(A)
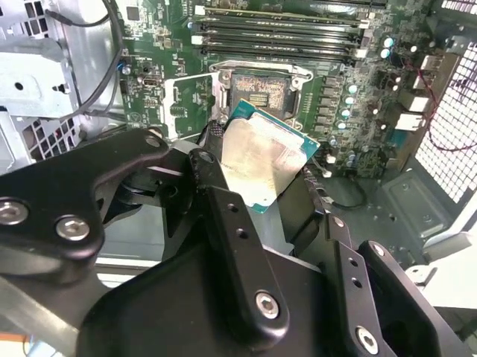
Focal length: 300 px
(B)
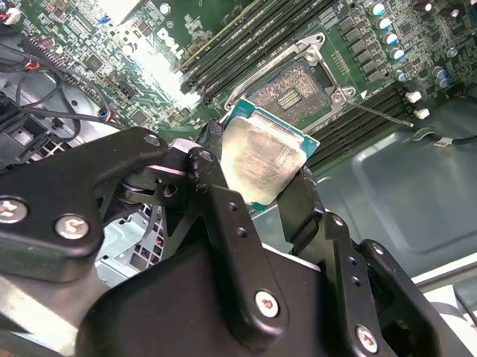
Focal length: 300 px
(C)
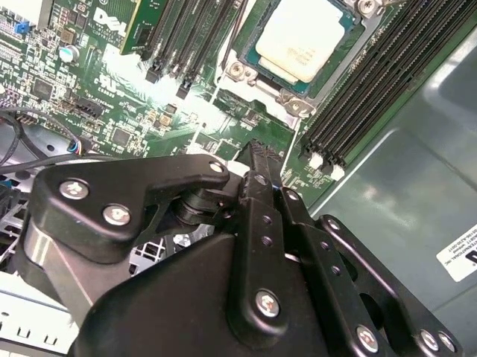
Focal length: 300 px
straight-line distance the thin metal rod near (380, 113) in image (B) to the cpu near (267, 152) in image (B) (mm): 180
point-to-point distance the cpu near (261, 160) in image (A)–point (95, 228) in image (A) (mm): 92
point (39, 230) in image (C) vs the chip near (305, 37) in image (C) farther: chip near (305, 37) in image (C)
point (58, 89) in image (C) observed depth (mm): 199
